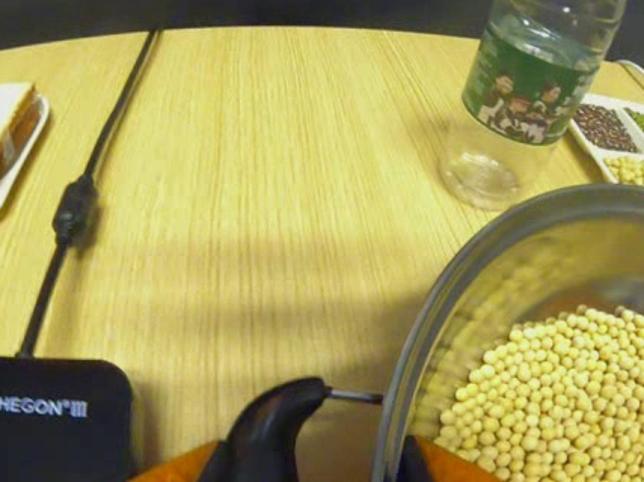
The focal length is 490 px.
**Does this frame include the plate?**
yes

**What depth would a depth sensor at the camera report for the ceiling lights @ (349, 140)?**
This photo doesn't show any ceiling lights.

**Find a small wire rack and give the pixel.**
I don't see any small wire rack in this image.

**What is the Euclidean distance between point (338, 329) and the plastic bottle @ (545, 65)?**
17.1 centimeters

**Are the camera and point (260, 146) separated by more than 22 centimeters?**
yes

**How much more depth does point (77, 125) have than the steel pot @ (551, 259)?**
11.2 centimeters

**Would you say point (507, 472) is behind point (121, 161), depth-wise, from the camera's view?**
no

